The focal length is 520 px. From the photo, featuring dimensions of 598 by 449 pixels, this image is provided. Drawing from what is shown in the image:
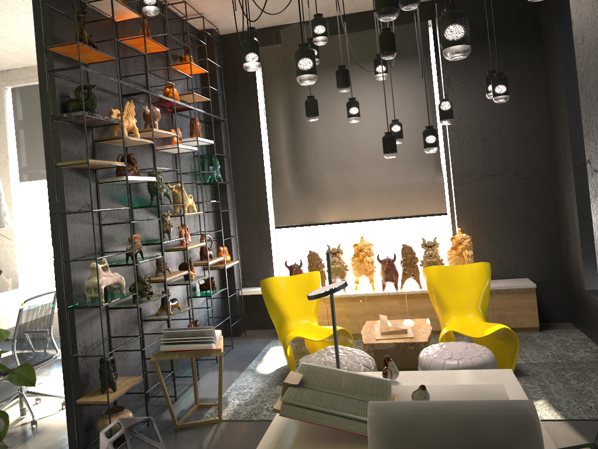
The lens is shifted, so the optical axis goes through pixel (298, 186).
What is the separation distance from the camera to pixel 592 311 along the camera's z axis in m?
5.01

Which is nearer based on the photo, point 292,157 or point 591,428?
point 591,428

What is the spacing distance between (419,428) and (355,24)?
5723 mm

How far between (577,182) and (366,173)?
7.74 ft

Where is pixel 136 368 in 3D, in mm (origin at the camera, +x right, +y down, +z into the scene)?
(-1403, 1565, 4455)

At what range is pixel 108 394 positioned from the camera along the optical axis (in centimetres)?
358

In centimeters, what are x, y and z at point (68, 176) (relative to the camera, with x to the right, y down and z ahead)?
(-170, -7, 381)

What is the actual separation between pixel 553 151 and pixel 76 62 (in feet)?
16.2

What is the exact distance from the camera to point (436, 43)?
20.8ft

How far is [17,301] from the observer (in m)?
3.30

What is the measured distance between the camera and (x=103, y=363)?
12.3 ft

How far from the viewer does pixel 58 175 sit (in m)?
3.76

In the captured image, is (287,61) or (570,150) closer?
(570,150)

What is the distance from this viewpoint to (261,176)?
6.78 meters

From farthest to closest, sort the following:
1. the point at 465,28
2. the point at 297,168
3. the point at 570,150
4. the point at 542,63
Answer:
the point at 297,168 > the point at 542,63 > the point at 570,150 > the point at 465,28

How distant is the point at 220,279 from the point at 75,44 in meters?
3.67

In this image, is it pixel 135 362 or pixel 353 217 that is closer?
pixel 135 362

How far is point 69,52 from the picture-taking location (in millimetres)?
3842

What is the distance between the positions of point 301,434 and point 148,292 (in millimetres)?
2603

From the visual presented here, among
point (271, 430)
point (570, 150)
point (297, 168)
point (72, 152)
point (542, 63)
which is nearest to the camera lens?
point (271, 430)

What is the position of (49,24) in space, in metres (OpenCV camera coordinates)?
(-1.82, -1.19, 3.77)

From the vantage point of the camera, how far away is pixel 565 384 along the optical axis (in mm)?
4108

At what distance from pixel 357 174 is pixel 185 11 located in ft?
9.14
